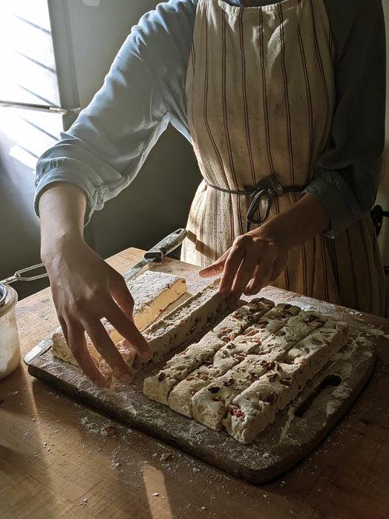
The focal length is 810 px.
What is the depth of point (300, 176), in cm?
110.3
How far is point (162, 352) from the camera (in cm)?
95.0
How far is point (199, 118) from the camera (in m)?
1.10
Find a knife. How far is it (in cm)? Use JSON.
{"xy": [127, 275], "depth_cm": 113.1}
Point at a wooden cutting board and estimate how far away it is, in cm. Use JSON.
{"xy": [218, 443], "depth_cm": 83.2}
